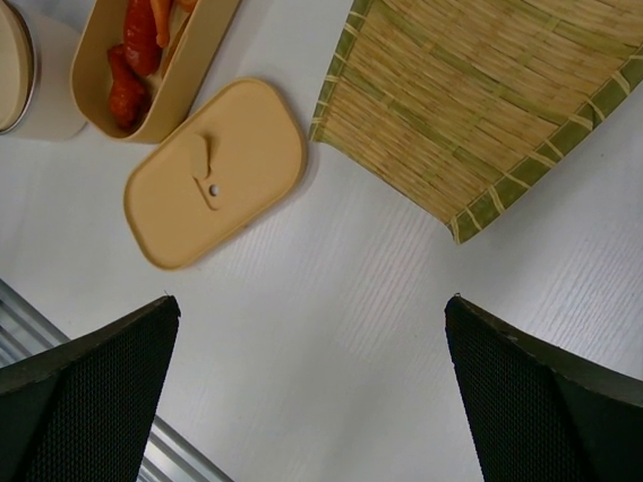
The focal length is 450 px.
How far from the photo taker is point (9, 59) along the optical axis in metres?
0.361

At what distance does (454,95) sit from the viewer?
0.909 feet

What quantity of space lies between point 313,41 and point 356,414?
28.2 cm

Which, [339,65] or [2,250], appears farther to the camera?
[2,250]

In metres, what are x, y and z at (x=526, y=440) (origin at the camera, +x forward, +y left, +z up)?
(0.094, -0.044, -0.043)

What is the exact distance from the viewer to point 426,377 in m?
0.311

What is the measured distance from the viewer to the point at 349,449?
341mm

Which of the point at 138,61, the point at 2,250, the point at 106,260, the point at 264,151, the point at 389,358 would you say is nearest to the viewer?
the point at 389,358

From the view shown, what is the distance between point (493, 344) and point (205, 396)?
1.117 ft

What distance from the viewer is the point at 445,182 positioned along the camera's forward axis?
0.272 metres

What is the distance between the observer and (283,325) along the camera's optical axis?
35.6 centimetres

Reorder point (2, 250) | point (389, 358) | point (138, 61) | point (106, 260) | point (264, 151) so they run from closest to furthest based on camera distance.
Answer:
point (389, 358), point (264, 151), point (138, 61), point (106, 260), point (2, 250)

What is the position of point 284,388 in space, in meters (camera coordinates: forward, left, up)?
(0.361, 0.030, -0.121)

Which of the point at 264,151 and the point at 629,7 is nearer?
the point at 629,7

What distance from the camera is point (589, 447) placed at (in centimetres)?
7.2

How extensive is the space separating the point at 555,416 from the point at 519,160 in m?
0.199

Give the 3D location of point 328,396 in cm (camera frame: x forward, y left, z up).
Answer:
(34.5, -0.6, -12.1)

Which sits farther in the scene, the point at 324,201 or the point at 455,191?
the point at 324,201

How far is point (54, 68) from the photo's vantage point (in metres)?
0.378

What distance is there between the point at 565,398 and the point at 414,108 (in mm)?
234

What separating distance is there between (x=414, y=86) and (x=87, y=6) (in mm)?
337

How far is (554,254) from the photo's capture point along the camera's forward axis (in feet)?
0.891

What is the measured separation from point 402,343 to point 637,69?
0.693 ft
